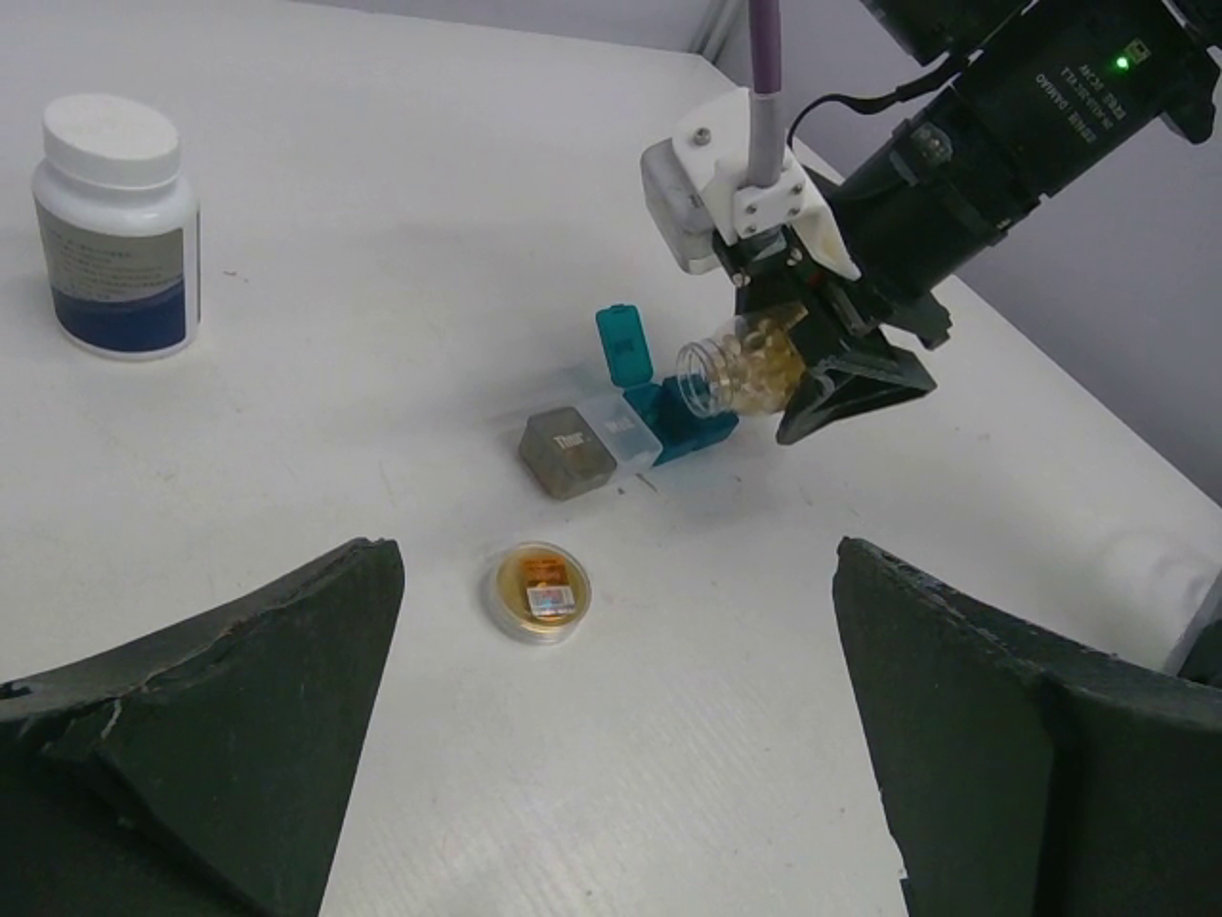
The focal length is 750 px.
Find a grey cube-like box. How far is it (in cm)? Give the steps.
Position in the image: (562, 449)
Endpoints: (534, 415), (591, 489)
Apparent span = sqrt((591 - 534)**2 + (489 - 415)**2) = 93 px
Physical span ~ 4.2 cm
Distance = focal length * physical span / apparent span = 750 * 4.2 / 93 = 33.9 cm
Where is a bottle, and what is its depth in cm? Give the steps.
Position in the image: (117, 209)
Endpoints: (112, 99), (119, 358)
Apparent span = sqrt((119 - 112)**2 + (358 - 99)**2) = 259 px
Physical span ~ 9.4 cm
Distance = focal length * physical span / apparent span = 750 * 9.4 / 259 = 27.2 cm
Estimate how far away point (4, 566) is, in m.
0.231
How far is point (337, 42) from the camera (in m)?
0.536
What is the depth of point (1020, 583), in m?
0.427
